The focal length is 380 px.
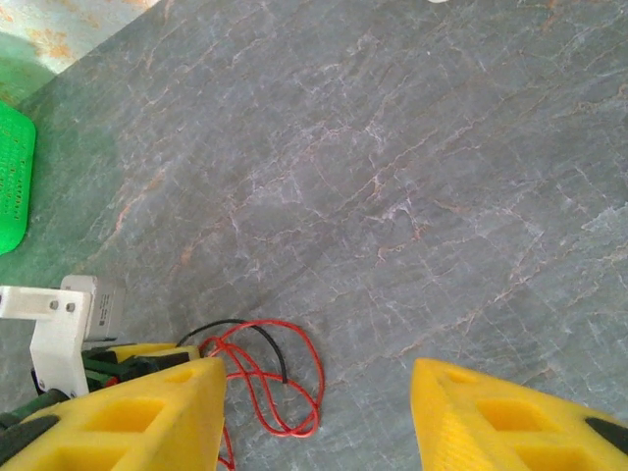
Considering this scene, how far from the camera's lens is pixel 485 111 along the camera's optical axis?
272 millimetres

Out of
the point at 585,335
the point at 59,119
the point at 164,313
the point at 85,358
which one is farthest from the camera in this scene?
the point at 59,119

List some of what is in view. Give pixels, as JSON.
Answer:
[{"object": "cables", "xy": [265, 377]}]

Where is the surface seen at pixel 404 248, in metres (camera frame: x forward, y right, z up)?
(0.277, 0.063, -0.012)

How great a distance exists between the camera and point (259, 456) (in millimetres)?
292

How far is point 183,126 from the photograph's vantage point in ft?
1.35

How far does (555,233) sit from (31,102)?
0.70 meters

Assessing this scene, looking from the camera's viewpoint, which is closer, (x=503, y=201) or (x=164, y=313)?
(x=503, y=201)

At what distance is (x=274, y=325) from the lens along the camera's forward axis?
0.31m

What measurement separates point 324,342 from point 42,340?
7.36 inches

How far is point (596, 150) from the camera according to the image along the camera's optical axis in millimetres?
237

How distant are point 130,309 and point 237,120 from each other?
21.9 centimetres

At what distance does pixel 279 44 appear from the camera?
0.37 m

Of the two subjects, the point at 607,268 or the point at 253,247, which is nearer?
the point at 607,268

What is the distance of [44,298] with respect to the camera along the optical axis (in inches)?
9.44

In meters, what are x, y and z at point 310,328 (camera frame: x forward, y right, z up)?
(0.296, -0.006, -0.074)

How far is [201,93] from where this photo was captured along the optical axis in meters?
0.41

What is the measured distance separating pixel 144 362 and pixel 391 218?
20.3 centimetres
